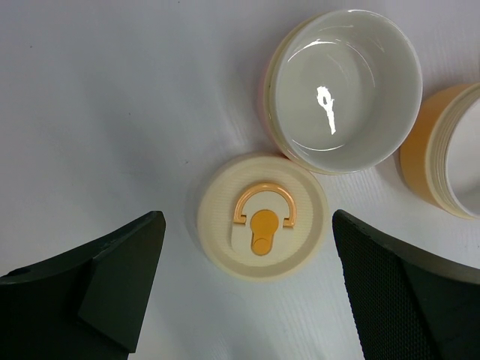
Q: With a reach of 2 inches from the fingertips, would the gripper be unable to touch the lid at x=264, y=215 without moving the arm? Yes or no?
A: Yes.
Q: Left or right: which way does the bowl at x=439, y=153 travel to reach the lid in this shot?
A: Left.
Q: The lid won't move. To reach it, does the bowl at x=439, y=153 go up or down in the image?
A: Down.
